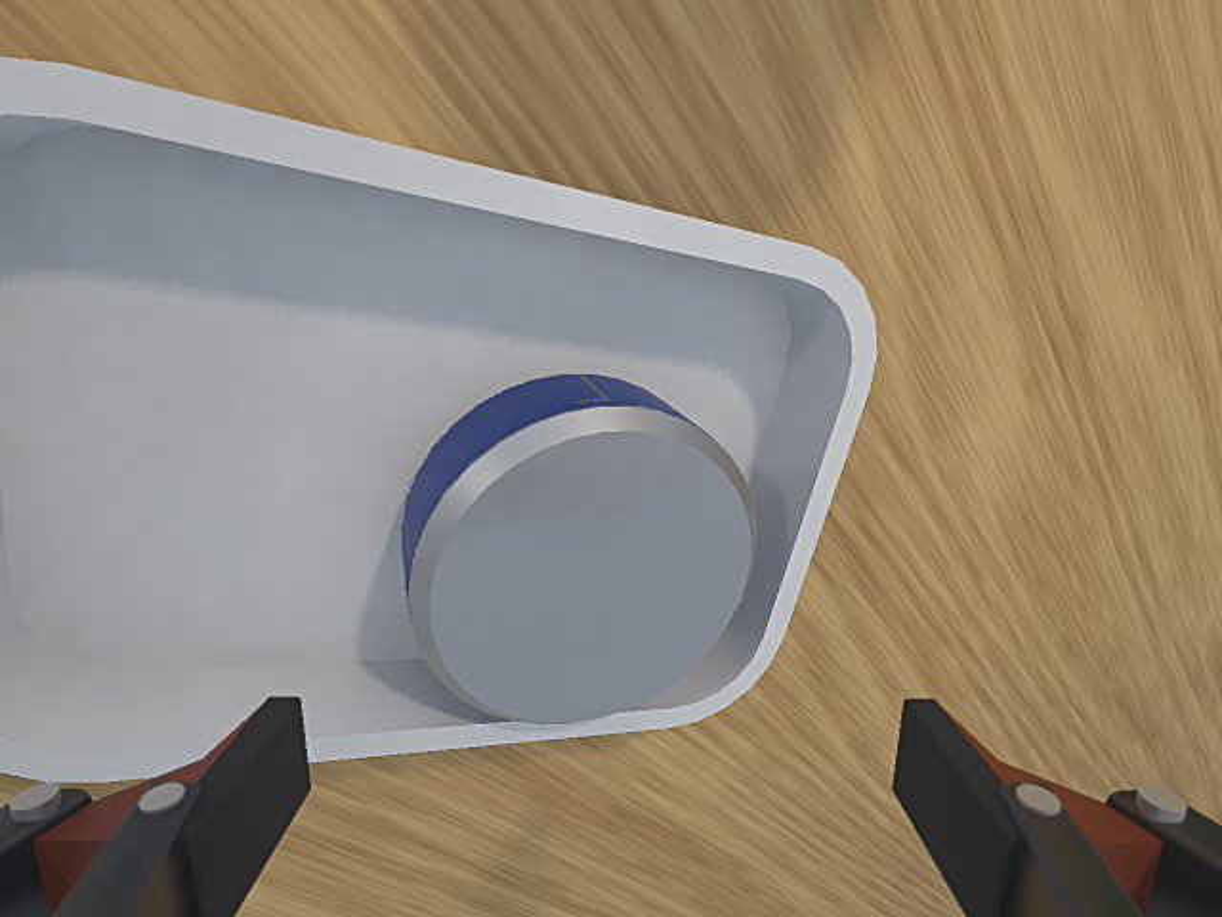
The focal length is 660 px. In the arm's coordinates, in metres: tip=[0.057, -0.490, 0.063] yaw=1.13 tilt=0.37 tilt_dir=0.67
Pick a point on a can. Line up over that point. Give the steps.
Can: pixel (573, 549)
Spot straight below the gripper: (535, 586)
Offset right in the image ≈ 0.009 m
Offset up in the image ≈ 0.007 m
Image right, in the arm's axes = (cos(yaw), sin(yaw)) = (cos(1.13), sin(1.13)) = (0.427, 0.904)
Image up, in the arm's axes = (-sin(yaw), cos(yaw)) = (-0.904, 0.427)
Move = offset right * image right + offset up * image up = 0.009 * (0.427, 0.904) + 0.007 * (-0.904, 0.427) = (-0.002, 0.011) m
New position = tip + move = (0.057, -0.490) + (-0.002, 0.011) = (0.055, -0.479) m
Length of the move = sqrt((-0.002)^2 + 0.011^2) = 0.011 m
Lined up before moving (within 0.02 m)? 0.011 < 0.02, so yes
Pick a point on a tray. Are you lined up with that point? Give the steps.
Tray: pixel (310, 404)
Spot straight below the gripper: (535, 586)
Offset right in the image ≈ -0.042 m
Offset up in the image ≈ 0.035 m
Image right, in the arm's axes = (cos(yaw), sin(yaw)) = (cos(1.13), sin(1.13)) = (0.427, 0.904)
Image up, in the arm's axes = (-sin(yaw), cos(yaw)) = (-0.904, 0.427)
Move = offset right * image right + offset up * image up = -0.042 * (0.427, 0.904) + 0.035 * (-0.904, 0.427) = (-0.050, -0.023) m
New position = tip + move = (0.057, -0.490) + (-0.050, -0.023) = (0.007, -0.513) m
Length of the move = sqrt((-0.050)^2 + (-0.023)^2) = 0.055 m
Lined up (within 0.02 m)? 0.055 >= 0.02, so no
